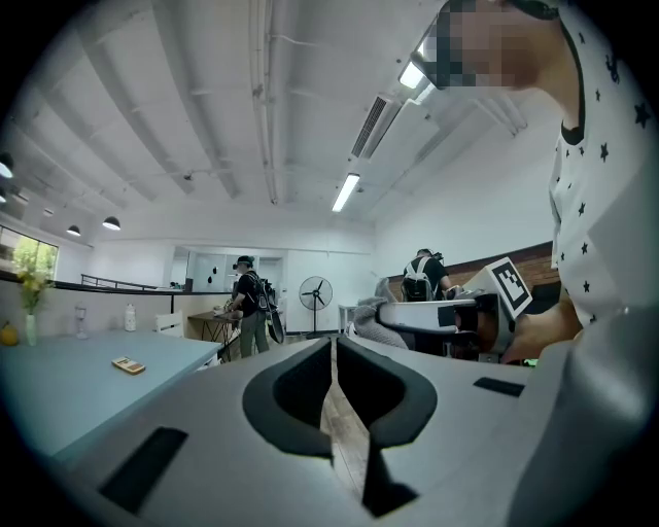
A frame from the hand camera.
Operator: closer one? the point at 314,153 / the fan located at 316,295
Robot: That's the point at 314,153.
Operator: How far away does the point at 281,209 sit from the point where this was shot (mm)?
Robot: Its depth is about 3962mm.
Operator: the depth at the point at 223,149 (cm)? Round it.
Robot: I'd estimate 227cm.
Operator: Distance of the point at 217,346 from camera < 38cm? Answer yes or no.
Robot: no
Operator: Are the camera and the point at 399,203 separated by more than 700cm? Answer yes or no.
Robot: no
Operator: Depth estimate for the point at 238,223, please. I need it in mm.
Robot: The depth is 3646mm.
